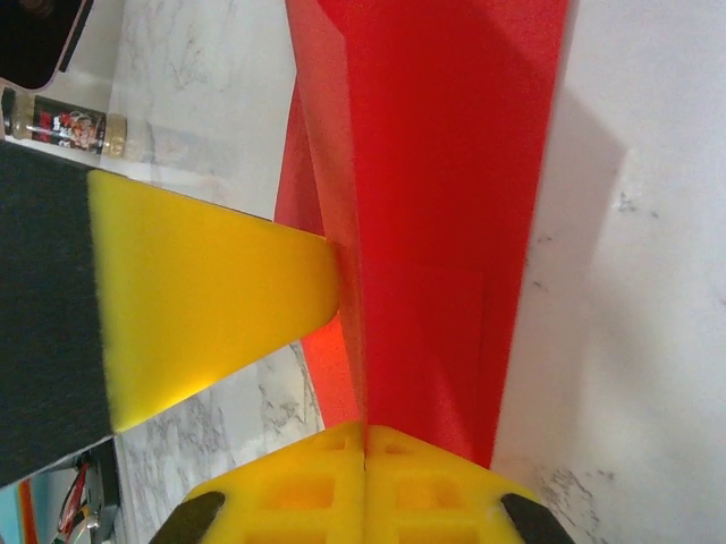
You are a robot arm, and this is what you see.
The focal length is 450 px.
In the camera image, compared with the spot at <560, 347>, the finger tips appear lower.
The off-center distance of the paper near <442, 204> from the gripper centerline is 1.6 centimetres right.
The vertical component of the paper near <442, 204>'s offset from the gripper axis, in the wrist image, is 4.6 centimetres up.
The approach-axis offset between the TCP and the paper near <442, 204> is 2.2 centimetres.
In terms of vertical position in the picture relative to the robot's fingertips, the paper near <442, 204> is further up.
